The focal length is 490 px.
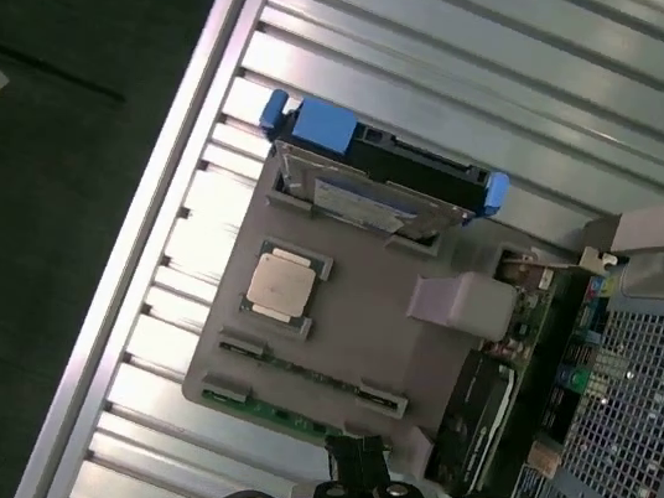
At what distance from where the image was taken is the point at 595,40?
1.329 feet

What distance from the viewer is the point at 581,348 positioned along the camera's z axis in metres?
0.349

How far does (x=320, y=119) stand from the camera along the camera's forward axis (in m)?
0.226

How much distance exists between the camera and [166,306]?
1.231ft

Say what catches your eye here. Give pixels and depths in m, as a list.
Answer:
- grey holder tray [358,328]: 0.370 m
- ram [260,406]: 0.352 m

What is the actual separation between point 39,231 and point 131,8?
617 mm

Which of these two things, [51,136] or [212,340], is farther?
[51,136]

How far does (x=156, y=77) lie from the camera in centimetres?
125.4

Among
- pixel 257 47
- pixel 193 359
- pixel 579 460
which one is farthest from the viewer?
pixel 257 47

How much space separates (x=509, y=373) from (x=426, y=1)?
11.73 inches

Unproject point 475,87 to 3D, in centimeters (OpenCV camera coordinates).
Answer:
(11.6, -13.0, 39.9)

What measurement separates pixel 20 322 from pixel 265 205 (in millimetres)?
1104

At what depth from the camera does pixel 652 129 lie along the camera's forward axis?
1.325 ft

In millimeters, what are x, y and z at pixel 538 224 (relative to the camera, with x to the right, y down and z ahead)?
(165, -19, 390)

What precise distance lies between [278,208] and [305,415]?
159 millimetres

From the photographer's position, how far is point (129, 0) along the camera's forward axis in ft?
4.183

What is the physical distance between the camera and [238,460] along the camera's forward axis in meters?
0.368

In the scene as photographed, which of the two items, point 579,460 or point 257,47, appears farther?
point 257,47
